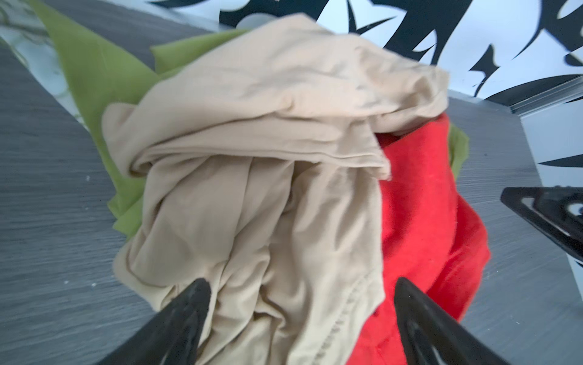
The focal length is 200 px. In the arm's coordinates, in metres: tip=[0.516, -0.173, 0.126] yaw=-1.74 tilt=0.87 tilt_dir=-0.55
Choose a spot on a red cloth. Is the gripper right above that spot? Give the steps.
Red cloth: pixel (436, 251)
Spot straight below the gripper: (266, 278)
Offset right in the picture ≈ 0.133 m
Offset up in the picture ≈ 0.015 m
Picture right, in the arm's axes = (cos(yaw), sin(yaw)) = (cos(-1.74), sin(-1.74)) = (-0.168, -0.986)
Picture up, in the arm's axes = (-sin(yaw), cos(yaw)) = (0.986, -0.168)
Move = offset right × picture right + offset up × picture up = 0.133 × (-0.168, -0.986) + 0.015 × (0.986, -0.168) = (-0.008, -0.134) m
Target = tip + move = (0.516, -0.173) + (-0.008, -0.134) = (0.508, -0.307) m
Distance to move = √((-0.008)² + (-0.134)²) = 0.134 m
Lined up (within 0.02 m)? 0.134 ≥ 0.02, so no
